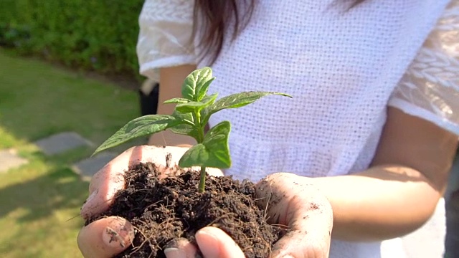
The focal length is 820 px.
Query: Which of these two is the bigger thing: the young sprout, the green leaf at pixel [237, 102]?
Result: The young sprout
